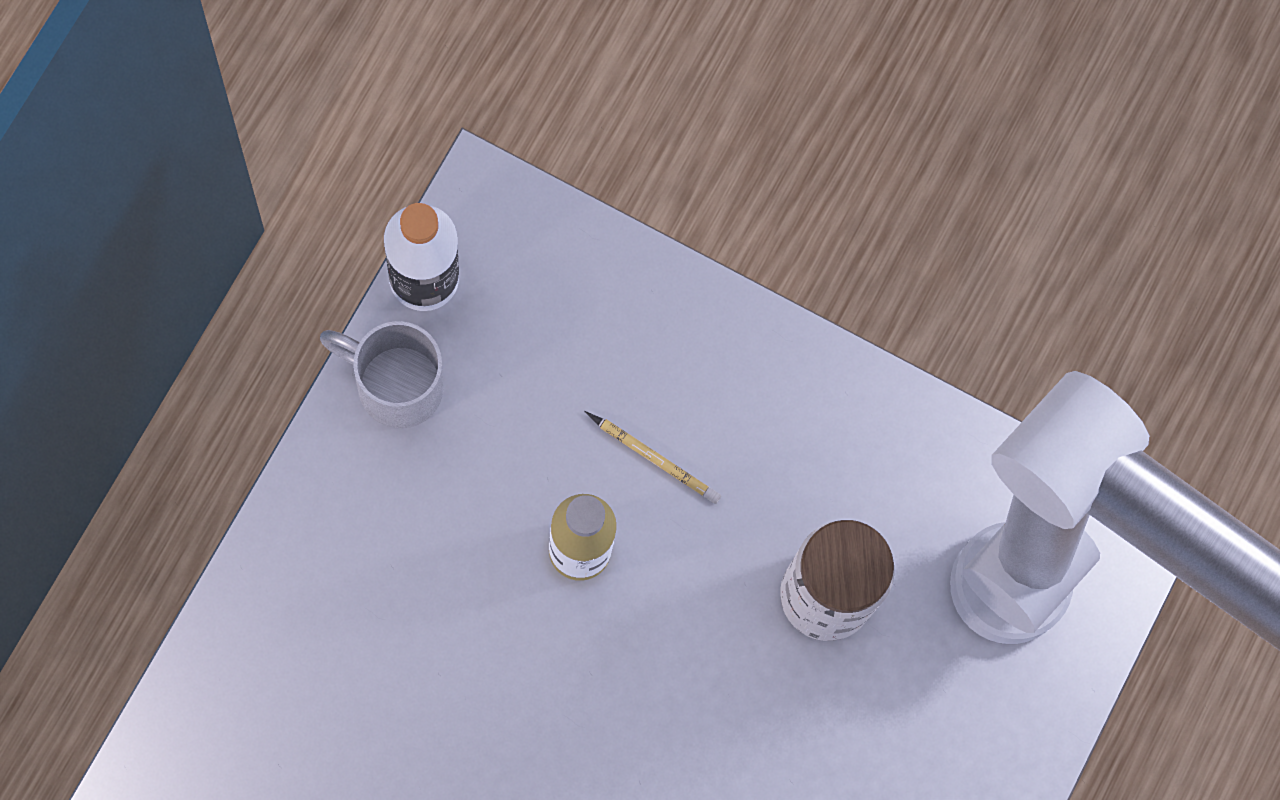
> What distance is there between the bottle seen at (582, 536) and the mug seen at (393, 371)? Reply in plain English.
The vector from the bottle seen at (582, 536) to the mug seen at (393, 371) has a length of 0.26 m.
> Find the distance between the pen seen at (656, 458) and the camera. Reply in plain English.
The z-distance from the camera to the pen seen at (656, 458) is 2.25 m.
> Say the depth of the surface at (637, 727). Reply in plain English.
The camera is separated from the surface at (637, 727) by 2.21 m.
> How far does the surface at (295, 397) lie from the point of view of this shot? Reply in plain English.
The surface at (295, 397) sits 3.03 m from the camera.
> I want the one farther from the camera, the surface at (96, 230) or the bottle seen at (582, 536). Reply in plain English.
Between the surface at (96, 230) and the bottle seen at (582, 536), the object deeper in the scene is the surface at (96, 230).
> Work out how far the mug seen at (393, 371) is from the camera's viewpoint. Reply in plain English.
In this image, the depth of the mug seen at (393, 371) is roughly 2.26 m.
